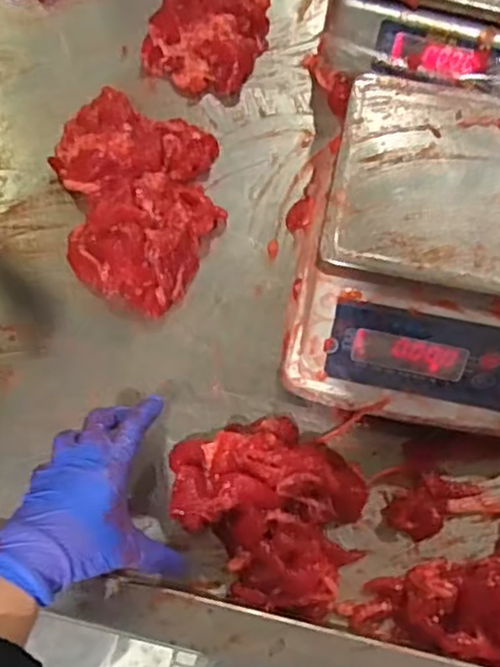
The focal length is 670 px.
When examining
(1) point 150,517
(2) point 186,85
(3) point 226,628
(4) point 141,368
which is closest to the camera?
(3) point 226,628

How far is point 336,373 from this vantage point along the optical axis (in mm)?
536

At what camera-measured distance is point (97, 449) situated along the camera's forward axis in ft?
1.570

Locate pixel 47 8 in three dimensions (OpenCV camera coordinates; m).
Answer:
(-0.227, -0.362, 0.786)

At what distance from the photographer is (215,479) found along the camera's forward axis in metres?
0.524

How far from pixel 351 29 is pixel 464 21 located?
10.6cm

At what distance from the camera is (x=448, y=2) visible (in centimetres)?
62.8

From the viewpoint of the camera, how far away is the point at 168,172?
65.6cm

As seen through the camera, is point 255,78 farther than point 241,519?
Yes

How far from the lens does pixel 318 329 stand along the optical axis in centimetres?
51.9

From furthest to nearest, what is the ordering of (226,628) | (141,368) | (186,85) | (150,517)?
(186,85) → (141,368) → (150,517) → (226,628)

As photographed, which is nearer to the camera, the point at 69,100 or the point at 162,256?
the point at 162,256

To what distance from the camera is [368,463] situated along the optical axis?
0.567 m

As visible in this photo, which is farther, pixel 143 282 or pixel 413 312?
pixel 143 282

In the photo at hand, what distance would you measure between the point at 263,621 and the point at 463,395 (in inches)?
9.24

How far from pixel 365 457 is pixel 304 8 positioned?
1.674 ft

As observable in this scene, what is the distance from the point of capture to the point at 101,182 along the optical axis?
64.4 cm

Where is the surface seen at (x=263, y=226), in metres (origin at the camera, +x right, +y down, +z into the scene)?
(0.013, -0.104, 0.664)

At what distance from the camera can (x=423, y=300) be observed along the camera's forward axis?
1.589 feet

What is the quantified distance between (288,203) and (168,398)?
0.228m

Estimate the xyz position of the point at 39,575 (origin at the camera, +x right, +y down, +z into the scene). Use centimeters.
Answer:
(-12.8, 14.6, 39.6)

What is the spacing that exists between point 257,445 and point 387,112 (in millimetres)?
278

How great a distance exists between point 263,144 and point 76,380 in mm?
307
